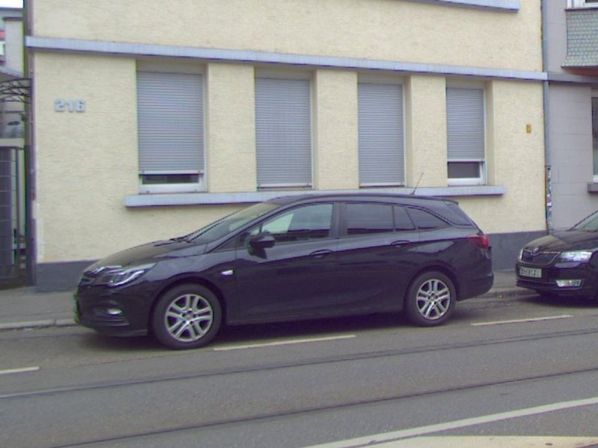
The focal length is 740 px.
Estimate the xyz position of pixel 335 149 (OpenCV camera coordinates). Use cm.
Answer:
(61, -117, 1221)

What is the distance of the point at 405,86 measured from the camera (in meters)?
12.6

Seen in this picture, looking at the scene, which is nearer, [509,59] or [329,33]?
[329,33]

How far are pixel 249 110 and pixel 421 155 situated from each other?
9.99ft

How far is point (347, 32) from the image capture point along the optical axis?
40.0 feet

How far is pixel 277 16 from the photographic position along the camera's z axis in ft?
38.8

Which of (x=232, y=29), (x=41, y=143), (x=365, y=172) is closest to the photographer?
(x=41, y=143)

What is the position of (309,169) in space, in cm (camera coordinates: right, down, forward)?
(20, -85, 1235)

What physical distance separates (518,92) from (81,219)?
7680mm

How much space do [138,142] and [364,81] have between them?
146 inches

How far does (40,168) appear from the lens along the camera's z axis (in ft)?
35.7

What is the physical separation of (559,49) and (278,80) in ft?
18.5

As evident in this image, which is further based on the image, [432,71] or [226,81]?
[432,71]

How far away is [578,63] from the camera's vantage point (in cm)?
1380

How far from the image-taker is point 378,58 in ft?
40.3

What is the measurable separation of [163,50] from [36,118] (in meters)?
1.88

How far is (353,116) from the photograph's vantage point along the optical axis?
12386mm

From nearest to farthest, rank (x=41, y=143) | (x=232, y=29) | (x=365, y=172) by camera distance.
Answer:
(x=41, y=143) < (x=232, y=29) < (x=365, y=172)

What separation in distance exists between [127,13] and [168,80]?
1059 millimetres

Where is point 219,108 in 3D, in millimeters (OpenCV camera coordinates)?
(-1150, -1681, 11603)

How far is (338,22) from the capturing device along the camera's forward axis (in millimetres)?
12152

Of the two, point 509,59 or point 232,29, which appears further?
point 509,59

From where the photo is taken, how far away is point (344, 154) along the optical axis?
483 inches
